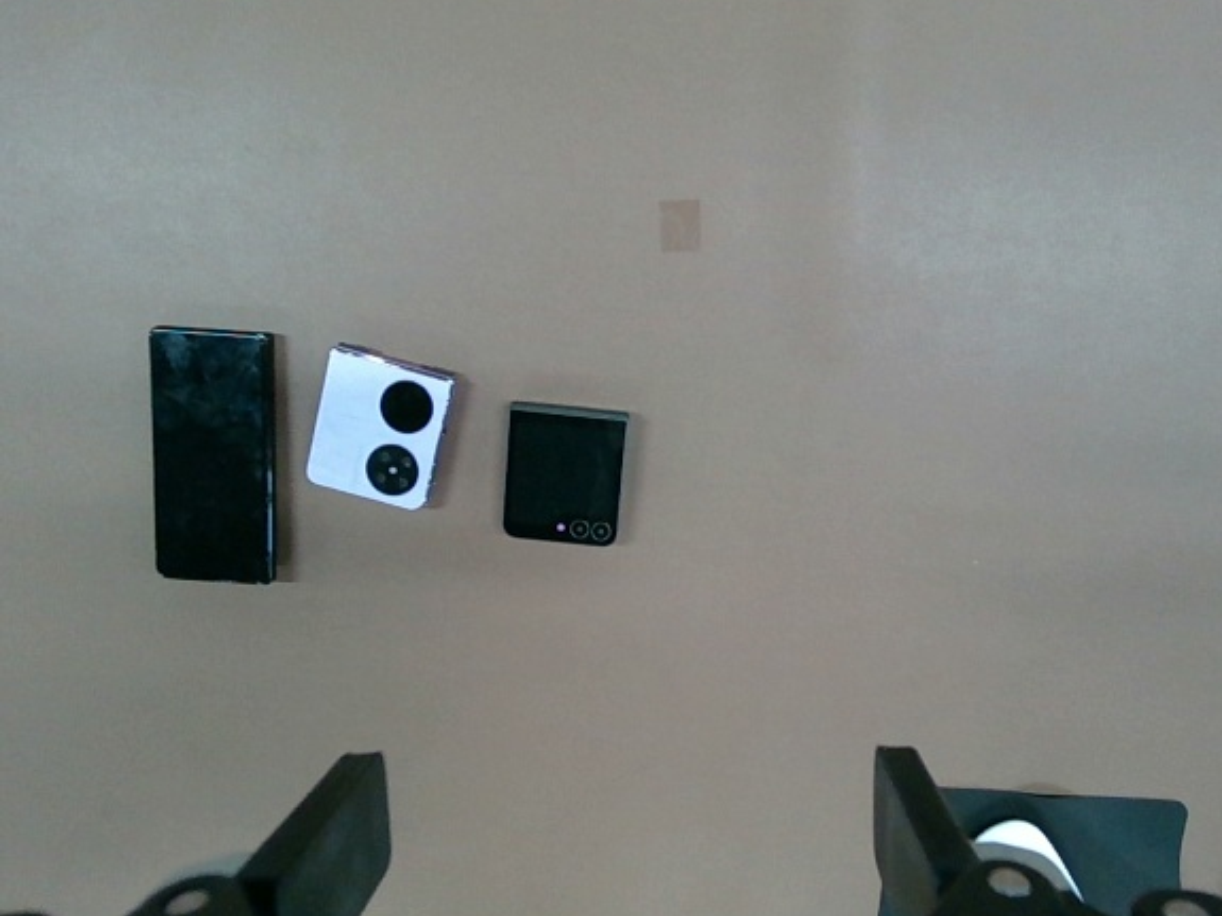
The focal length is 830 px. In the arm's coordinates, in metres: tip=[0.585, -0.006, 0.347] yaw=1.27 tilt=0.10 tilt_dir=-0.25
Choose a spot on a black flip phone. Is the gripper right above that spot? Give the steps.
Black flip phone: pixel (209, 375)
Going straight down, the gripper lands at: (667, 444)
Error right in the picture ≈ -0.275 m
Error up in the picture ≈ 0.050 m
Picture right, in the arm's axes = (cos(yaw), sin(yaw)) = (cos(1.27), sin(1.27)) = (0.296, 0.955)
Picture up, in the arm's axes = (-sin(yaw), cos(yaw)) = (-0.955, 0.296)
Move = error right × picture right + error up × picture up = -0.275 × (0.296, 0.955) + 0.050 × (-0.955, 0.296) = (-0.129, -0.248) m
New position = tip + move = (0.585, -0.006) + (-0.129, -0.248) = (0.456, -0.254) m
Distance to move = √((-0.129)² + (-0.248)²) = 0.280 m
Lined up (within 0.02 m)? 0.280 ≥ 0.02, so no
